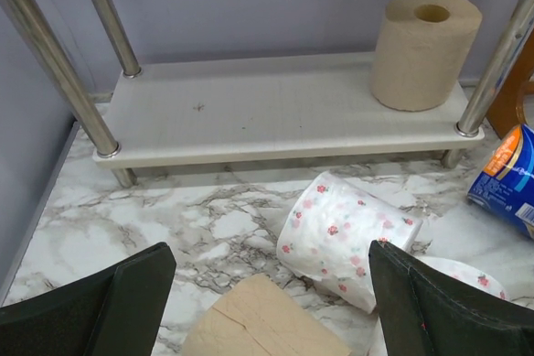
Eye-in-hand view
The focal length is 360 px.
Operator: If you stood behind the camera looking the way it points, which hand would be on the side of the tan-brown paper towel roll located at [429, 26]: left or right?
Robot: Right.
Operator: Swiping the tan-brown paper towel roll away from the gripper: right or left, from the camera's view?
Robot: Right.
